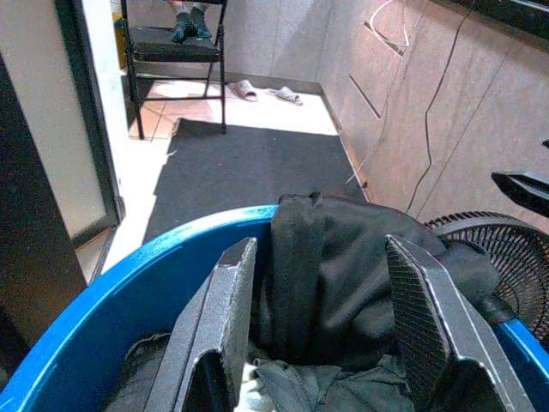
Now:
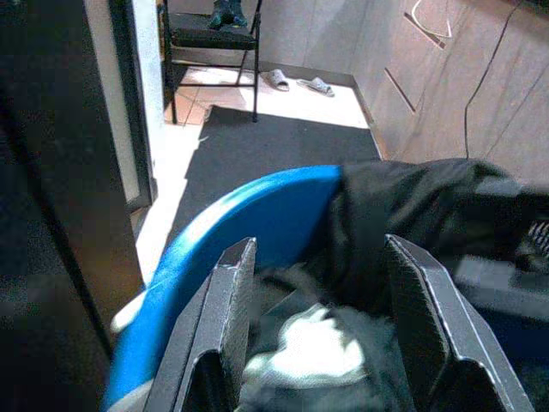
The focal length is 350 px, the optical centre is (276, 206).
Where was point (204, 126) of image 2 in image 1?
[172, 140]
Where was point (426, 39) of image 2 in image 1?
[386, 47]
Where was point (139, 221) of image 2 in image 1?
[106, 242]
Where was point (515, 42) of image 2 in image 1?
[467, 50]
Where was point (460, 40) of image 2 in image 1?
[417, 48]
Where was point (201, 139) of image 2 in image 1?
[169, 153]
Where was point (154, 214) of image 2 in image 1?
[122, 233]
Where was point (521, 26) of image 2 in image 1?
[471, 35]
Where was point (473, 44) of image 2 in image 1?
[430, 52]
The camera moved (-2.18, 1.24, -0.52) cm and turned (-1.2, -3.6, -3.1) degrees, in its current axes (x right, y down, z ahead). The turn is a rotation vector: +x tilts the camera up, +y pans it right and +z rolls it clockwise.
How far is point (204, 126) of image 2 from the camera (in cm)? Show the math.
Match in image 1: (172, 140)
Lens distortion: small
With the camera's turn undone = (172, 140) rotated by (1.2, 3.6, 3.1) degrees = (199, 129)
Disparity in x = 199 - 204 = -5 px, too small to triangulate
Estimated depth ≈ 152.4 cm
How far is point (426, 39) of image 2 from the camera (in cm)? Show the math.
Match in image 1: (386, 47)
Lens distortion: small
With the camera's turn undone = (386, 47) rotated by (1.2, 3.6, 3.1) degrees = (421, 41)
Disparity in x = 421 - 426 = -5 px, too small to triangulate
Estimated depth ≈ 129.9 cm
